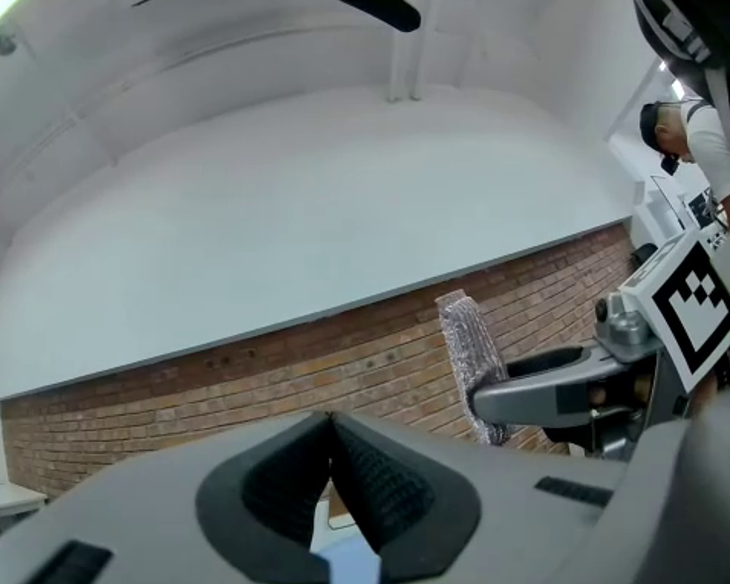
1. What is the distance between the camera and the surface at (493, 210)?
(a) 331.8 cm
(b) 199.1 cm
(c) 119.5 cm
(c)
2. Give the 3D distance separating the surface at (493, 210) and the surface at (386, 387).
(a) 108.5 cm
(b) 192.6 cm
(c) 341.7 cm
(a)
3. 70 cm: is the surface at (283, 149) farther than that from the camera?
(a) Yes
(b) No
(a)
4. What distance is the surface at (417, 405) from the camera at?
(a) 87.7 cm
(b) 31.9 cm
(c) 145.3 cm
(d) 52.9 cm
(a)
